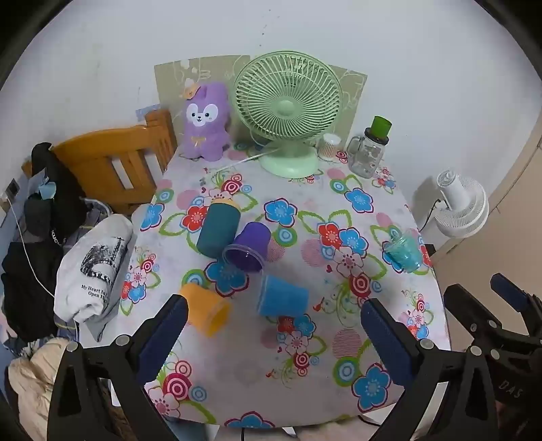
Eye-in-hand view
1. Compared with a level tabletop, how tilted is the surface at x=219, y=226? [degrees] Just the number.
8
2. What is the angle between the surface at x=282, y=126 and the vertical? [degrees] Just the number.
15
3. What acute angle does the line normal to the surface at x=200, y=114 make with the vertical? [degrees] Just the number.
55
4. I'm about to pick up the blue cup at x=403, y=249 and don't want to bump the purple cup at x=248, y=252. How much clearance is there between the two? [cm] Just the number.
26.3
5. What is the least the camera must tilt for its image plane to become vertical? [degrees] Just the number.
52
